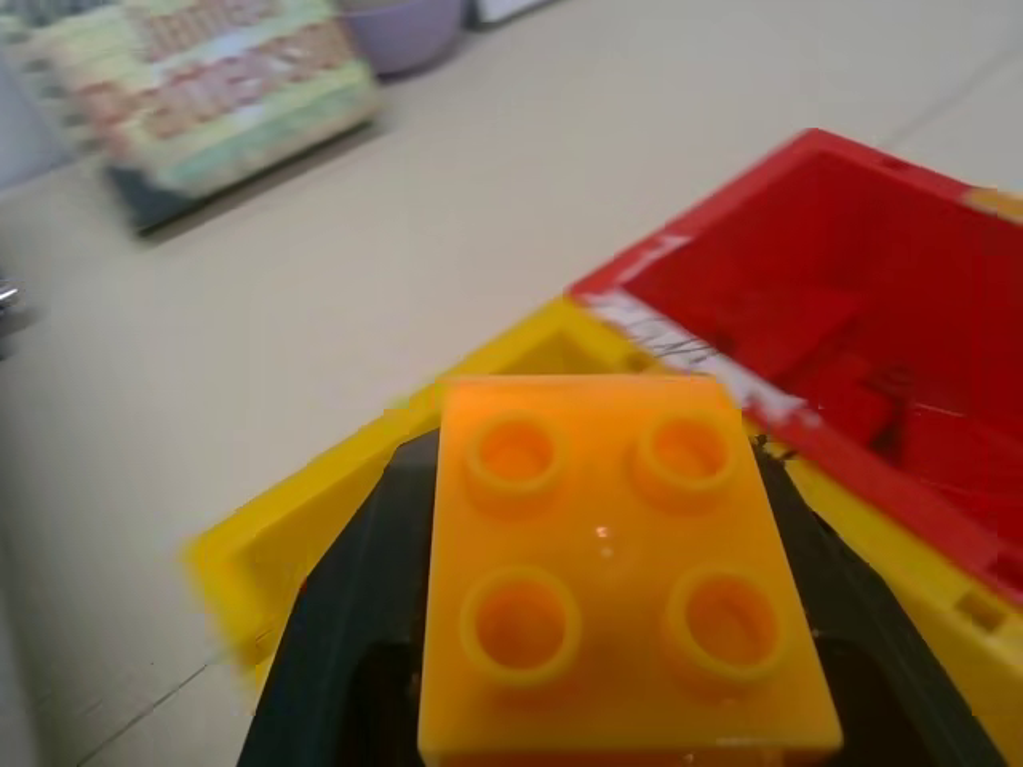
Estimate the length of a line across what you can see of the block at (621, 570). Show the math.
Real size ≈ 3.5 cm
Opposite edges: (430, 570), (788, 570)
Size in pixels = 788 − 430 = 358 px
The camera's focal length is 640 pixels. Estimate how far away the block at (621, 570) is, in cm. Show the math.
Depth = focal length × real size / size in pixels = 640 × 3.5 / 358 = 6.3 cm
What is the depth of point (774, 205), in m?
0.214
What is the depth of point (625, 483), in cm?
6.6
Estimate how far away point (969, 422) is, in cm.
20.9
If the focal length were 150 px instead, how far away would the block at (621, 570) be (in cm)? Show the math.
Depth = focal length × real size / size in pixels = 150 × 3.5 / 358 = 1.5 cm
